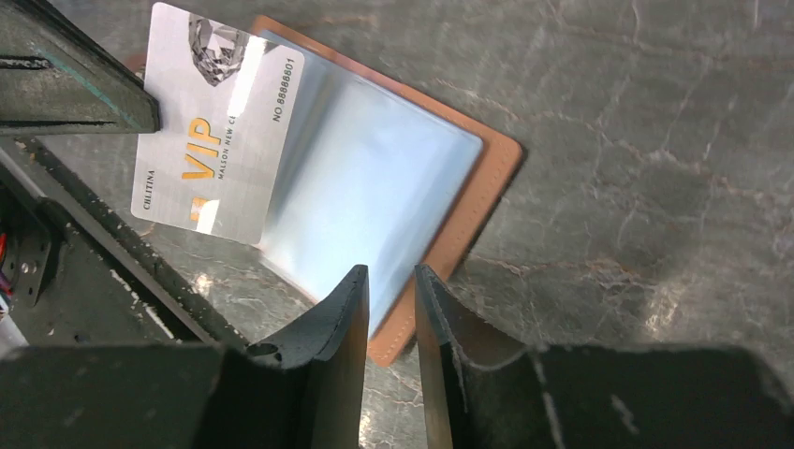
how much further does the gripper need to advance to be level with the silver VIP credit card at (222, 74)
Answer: 5.8 centimeters
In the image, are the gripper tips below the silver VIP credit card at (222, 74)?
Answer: yes
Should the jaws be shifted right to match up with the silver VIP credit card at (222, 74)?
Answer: no
